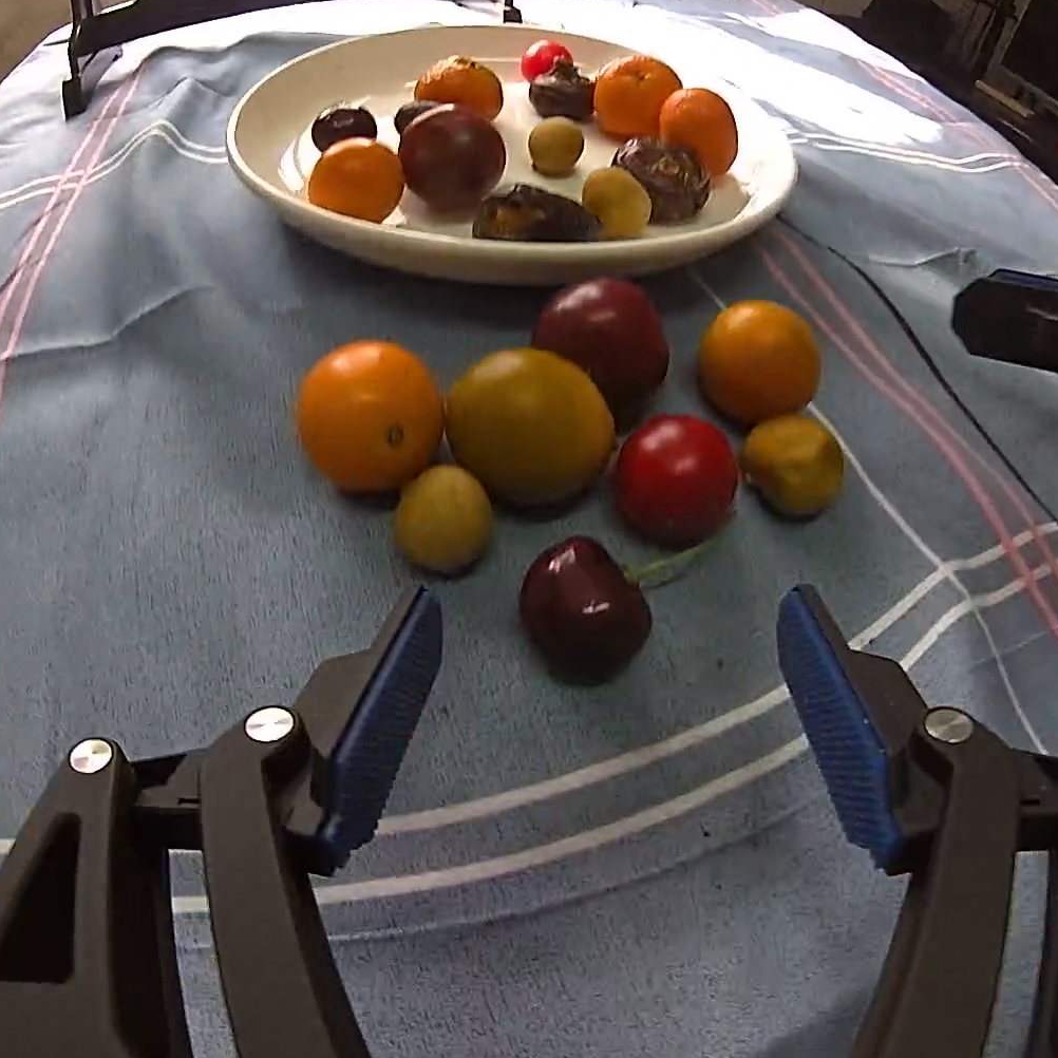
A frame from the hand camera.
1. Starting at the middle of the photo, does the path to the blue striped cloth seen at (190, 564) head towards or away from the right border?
away from
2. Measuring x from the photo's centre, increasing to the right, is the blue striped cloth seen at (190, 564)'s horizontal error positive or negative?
negative
